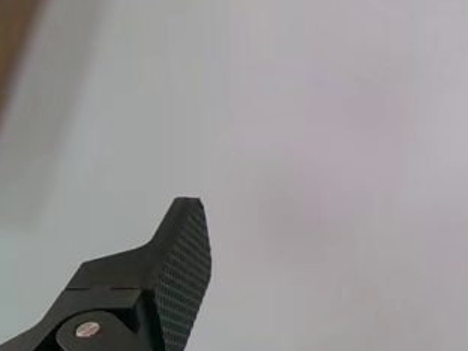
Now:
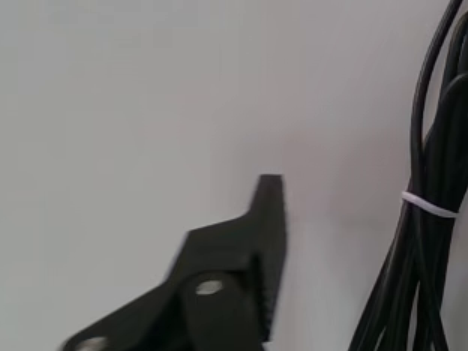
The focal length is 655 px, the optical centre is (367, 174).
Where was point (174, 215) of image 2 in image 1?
out of view
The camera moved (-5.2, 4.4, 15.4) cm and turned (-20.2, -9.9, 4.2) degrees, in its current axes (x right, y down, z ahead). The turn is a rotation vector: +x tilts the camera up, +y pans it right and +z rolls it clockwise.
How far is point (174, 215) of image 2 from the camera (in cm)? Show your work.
In image 1: out of view, so can't triangulate
Depth ≈ 20.1 cm
